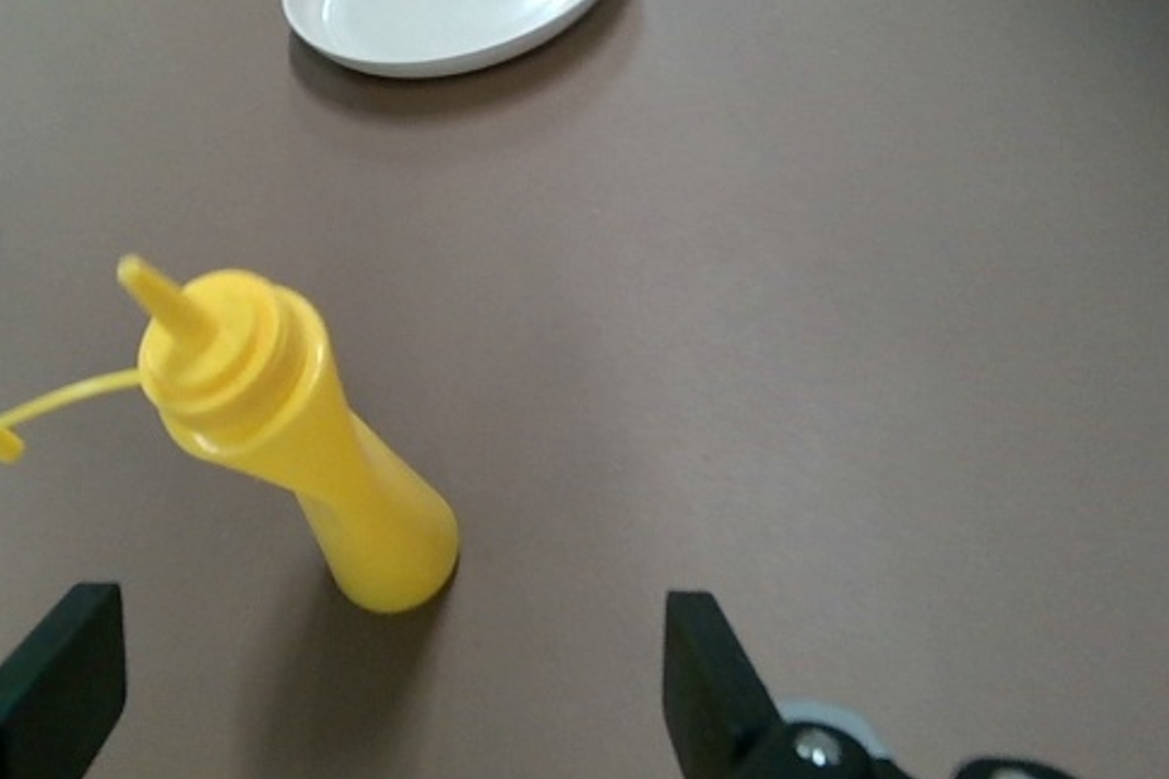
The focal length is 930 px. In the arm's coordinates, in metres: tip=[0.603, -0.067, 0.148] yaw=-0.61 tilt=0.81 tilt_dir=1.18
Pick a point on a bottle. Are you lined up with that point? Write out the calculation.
Bottle: pixel (299, 433)
Going straight down, the gripper lands at: (544, 770)
Offset right in the picture ≈ -0.034 m
Offset up in the picture ≈ 0.054 m
Picture right, in the arm's axes = (cos(yaw), sin(yaw)) = (cos(-0.61), sin(-0.61)) = (0.820, -0.573)
Picture up, in the arm's axes = (-sin(yaw), cos(yaw)) = (0.573, 0.820)
Move = offset right × picture right + offset up × picture up = -0.034 × (0.820, -0.573) + 0.054 × (0.573, 0.820) = (0.003, 0.064) m
New position = tip + move = (0.603, -0.067) + (0.003, 0.064) = (0.606, -0.003) m
Length of the move = √(0.003² + 0.064²) = 0.064 m
Lined up (within 0.02 m)? 0.064 ≥ 0.02, so no
